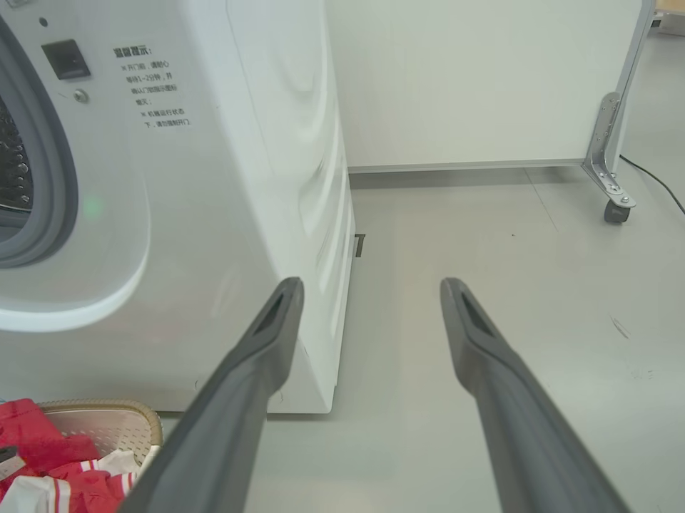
Query: Distance of the caster located at x=611, y=211 from camera < 20 inches?
A) Yes
B) No
Result: B
Query: Which object, the spot at x=202, y=334 or the spot at x=408, y=245, has more distance to the camera?
A) the spot at x=408, y=245
B) the spot at x=202, y=334
Result: A
Query: Depth check: is the spot at x=304, y=489 in front of the spot at x=660, y=33 from the camera's point of view?
A) No
B) Yes
Result: B
Query: what depth is the spot at x=654, y=46 at
A) 75.1 inches
B) 42.9 inches
Result: A
Query: How far is the spot at x=681, y=439 from me, looking through this camera?
A) 10.9 inches
B) 15.6 inches
Result: B
Query: Report the depth value at the spot at x=428, y=417.
A) 58.7 inches
B) 18.6 inches
C) 33.0 inches
D) 104.2 inches
Result: B
Query: what is distance between the caster located at x=611, y=211 and the spot at x=202, y=334
A) 11.2 inches
B) 22.7 inches
C) 16.0 inches
D) 32.2 inches
Result: D
